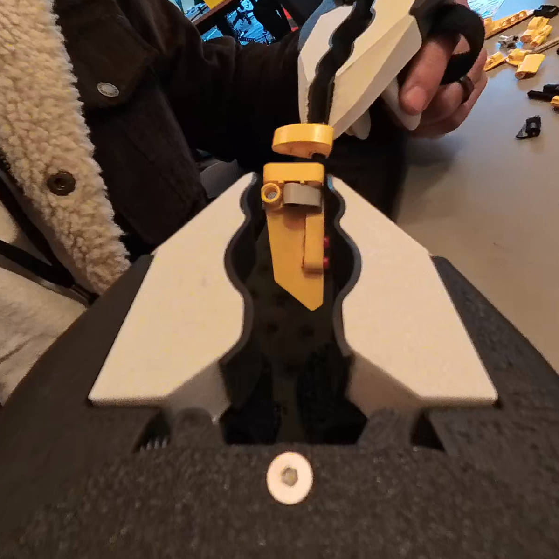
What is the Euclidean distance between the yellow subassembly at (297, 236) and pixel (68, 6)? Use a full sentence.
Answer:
Between the yellow subassembly at (297, 236) and pixel (68, 6), the distance is 275 mm.
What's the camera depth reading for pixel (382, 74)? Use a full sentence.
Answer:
The estimated depth of pixel (382, 74) from the camera is 146 mm.
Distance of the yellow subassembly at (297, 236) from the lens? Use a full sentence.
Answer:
The yellow subassembly at (297, 236) has a depth from the camera of 141 mm.
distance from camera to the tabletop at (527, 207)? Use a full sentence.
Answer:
The z-distance from the camera to the tabletop at (527, 207) is 210 mm.
